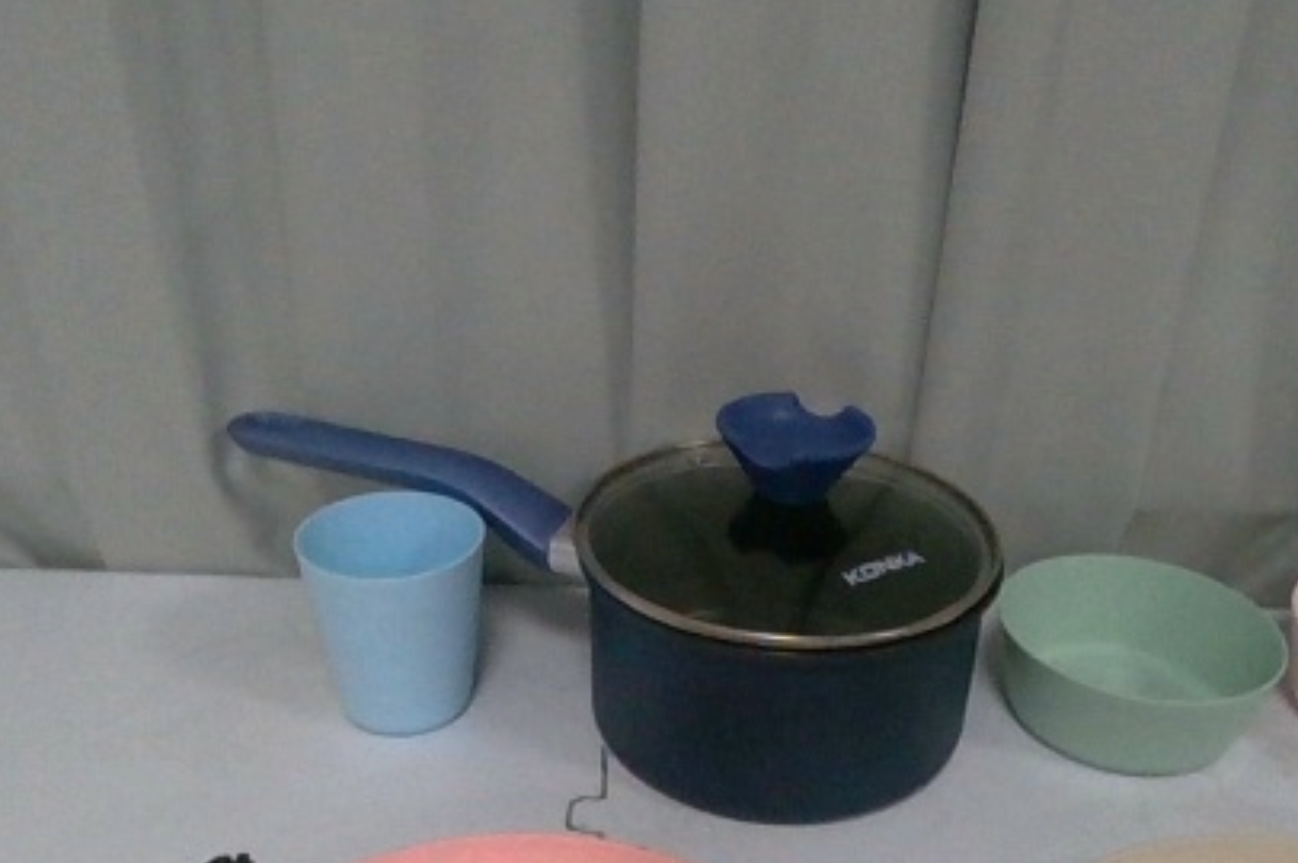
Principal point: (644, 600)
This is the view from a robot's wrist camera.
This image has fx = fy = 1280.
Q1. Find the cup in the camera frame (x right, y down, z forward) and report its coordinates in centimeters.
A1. (-11.3, -2.8, 55.4)

